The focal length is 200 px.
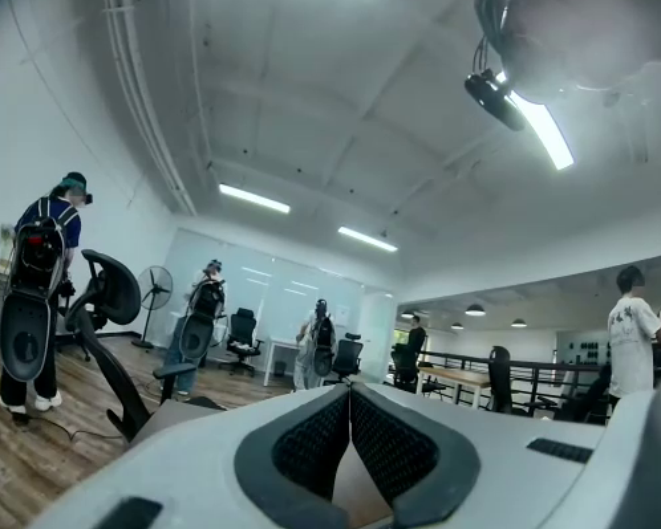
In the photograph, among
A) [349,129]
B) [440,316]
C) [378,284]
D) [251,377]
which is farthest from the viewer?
[440,316]

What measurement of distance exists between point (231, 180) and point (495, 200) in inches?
205.43

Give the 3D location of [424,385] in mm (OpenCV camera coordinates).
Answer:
(1356, 1742, 2429)

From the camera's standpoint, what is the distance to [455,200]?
3381 millimetres

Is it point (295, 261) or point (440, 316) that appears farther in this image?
point (440, 316)

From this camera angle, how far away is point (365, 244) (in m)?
5.066

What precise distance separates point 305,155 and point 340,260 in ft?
7.794

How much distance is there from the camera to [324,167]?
3436 millimetres

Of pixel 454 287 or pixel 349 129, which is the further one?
pixel 454 287

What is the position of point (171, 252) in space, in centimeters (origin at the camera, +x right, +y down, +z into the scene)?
(-320.3, -30.4, 352.7)

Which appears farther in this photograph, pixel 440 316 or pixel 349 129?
pixel 440 316

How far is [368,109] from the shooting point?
2.254 metres

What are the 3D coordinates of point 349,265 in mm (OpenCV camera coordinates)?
(456, 28, 4747)

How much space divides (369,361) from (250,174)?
4.939 metres

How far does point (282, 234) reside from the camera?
440.3cm

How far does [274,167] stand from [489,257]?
4.166 meters

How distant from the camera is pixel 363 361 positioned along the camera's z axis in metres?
4.562

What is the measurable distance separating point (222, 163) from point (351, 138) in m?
2.332

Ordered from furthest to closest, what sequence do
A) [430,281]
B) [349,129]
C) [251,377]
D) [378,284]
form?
[378,284], [430,281], [251,377], [349,129]

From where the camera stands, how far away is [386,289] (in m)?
4.906

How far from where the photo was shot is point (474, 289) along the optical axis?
304.2 cm

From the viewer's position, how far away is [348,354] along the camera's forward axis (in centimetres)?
356.3

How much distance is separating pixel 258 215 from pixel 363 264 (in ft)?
8.829
